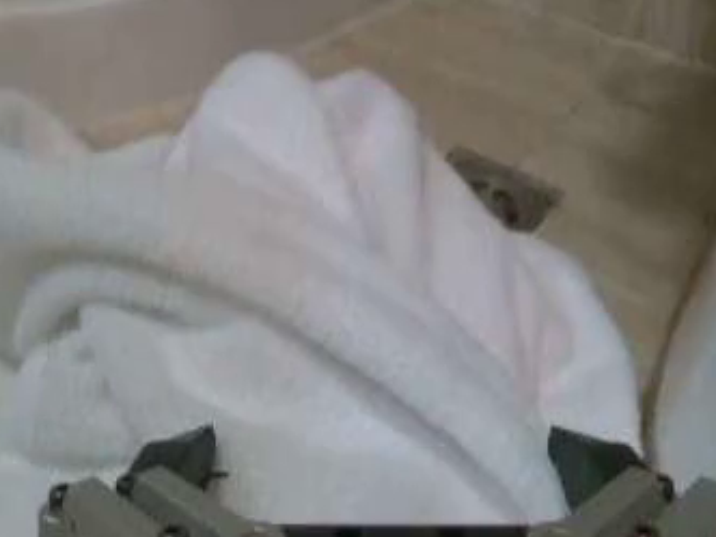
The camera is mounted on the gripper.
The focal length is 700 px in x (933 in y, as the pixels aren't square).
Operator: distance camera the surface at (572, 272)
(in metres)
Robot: The camera is 0.430 metres from the surface at (572, 272).
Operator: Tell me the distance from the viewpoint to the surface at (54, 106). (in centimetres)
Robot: 56.2 centimetres, roughly.
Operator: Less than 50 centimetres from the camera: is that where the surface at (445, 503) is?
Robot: yes
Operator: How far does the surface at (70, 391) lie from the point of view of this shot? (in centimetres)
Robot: It's 29.1 centimetres away.
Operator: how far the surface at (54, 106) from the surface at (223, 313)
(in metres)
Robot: Estimated: 0.377 metres.
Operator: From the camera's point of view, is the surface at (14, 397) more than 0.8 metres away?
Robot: no
